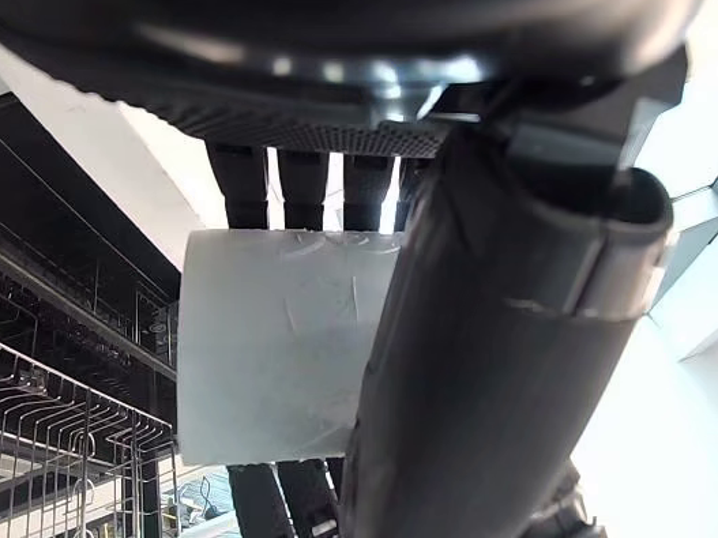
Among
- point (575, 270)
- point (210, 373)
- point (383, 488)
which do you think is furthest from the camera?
point (210, 373)

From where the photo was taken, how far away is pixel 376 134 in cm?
7.3

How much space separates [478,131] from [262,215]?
0.09 meters

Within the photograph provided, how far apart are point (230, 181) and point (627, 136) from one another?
96 mm

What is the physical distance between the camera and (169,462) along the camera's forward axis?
67.6 centimetres

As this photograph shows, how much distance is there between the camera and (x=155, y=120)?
0.25 meters

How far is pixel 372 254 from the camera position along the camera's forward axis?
0.11 m

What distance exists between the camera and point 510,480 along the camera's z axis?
0.196 feet

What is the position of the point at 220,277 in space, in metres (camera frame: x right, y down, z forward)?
(-0.034, 0.002, 0.101)

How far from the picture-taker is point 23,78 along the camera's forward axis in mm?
184

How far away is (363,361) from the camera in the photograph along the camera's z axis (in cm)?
10.2

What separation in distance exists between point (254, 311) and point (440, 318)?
2.32 inches

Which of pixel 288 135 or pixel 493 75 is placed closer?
pixel 493 75

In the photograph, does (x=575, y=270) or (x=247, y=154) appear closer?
(x=575, y=270)

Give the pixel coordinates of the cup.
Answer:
[279, 343]

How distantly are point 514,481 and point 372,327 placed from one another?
5.1 cm

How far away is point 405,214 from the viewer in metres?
0.12

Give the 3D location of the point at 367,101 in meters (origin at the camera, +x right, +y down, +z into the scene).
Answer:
(0.001, -0.022, 0.053)
